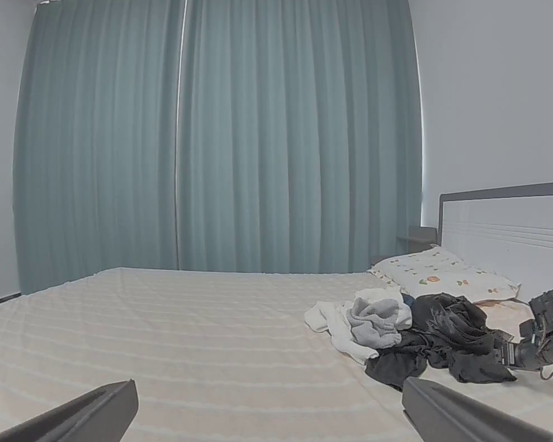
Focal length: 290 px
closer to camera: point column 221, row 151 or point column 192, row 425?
point column 192, row 425

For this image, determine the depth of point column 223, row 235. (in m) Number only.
1.96

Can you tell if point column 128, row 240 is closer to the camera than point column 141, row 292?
No

